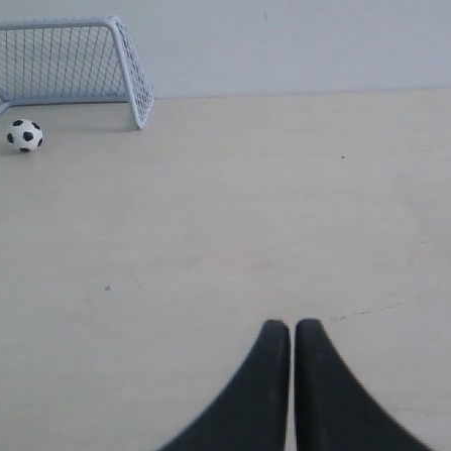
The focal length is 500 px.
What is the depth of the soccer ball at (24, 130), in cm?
54.7
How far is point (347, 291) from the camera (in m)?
0.371
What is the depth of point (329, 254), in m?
0.404
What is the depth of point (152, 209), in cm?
46.0
